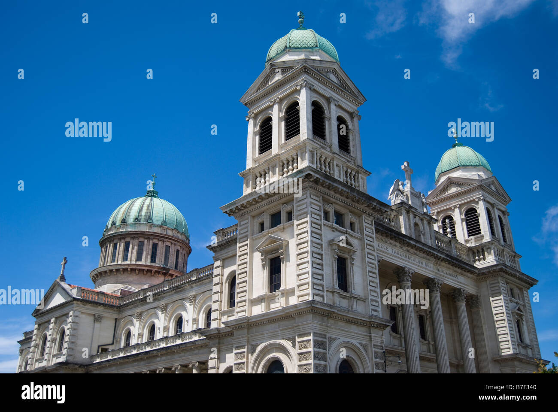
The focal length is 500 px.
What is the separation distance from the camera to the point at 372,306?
1130 inches

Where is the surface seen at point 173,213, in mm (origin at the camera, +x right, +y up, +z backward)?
(-14330, -1017, -67125)

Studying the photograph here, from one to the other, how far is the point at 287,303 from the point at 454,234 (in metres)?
27.7

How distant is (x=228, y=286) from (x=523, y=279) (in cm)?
2805

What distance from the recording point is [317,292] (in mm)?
25266

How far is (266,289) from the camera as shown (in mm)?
27906

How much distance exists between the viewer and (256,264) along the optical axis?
29.4 m

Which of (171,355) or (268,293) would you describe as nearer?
(268,293)

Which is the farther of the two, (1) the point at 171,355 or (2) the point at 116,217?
(2) the point at 116,217

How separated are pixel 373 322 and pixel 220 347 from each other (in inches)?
383

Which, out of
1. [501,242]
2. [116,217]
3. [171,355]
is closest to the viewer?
[171,355]

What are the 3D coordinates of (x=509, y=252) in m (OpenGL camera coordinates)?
(21.36, -4.32, -45.97)

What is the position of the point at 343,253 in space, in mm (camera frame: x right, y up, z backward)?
(3715, -2727, -28500)

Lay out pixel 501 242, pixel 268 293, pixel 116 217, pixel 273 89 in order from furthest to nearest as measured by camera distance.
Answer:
pixel 116 217 → pixel 501 242 → pixel 273 89 → pixel 268 293

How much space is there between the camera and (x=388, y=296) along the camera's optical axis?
3709 cm

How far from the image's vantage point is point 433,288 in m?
38.4

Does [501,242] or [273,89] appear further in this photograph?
[501,242]

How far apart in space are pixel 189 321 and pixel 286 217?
18.3 m

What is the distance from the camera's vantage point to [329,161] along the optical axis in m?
30.5

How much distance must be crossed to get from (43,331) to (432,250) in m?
40.7

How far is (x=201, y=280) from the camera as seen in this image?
42125 millimetres

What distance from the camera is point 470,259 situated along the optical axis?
4484cm

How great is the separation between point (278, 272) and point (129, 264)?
36.4 meters
